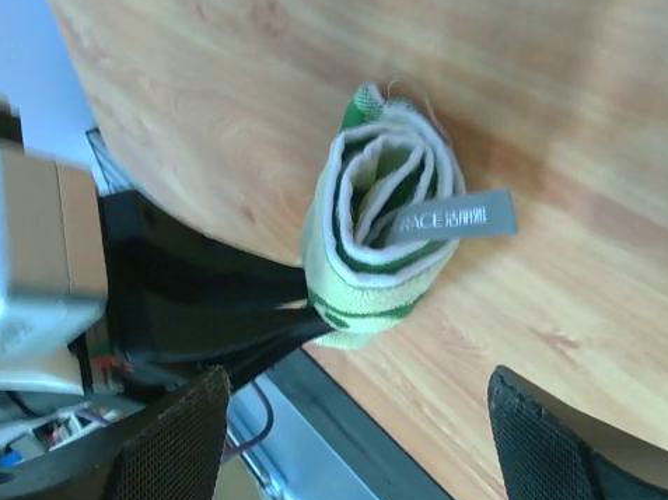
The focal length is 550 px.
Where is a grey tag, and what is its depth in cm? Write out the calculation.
Location: (476, 214)
Edge pixels: (447, 198), (451, 239)
Apparent size = sqrt((451 - 447)^2 + (239 - 198)^2) = 41 px
Physical size: about 1.2 cm
Distance = focal length * physical size / apparent size = 550 * 1.2 / 41 = 16.1 cm
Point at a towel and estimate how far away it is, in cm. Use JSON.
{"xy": [390, 161], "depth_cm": 19.2}
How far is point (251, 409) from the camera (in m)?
0.693
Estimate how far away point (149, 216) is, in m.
0.191
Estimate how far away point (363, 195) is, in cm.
19.2
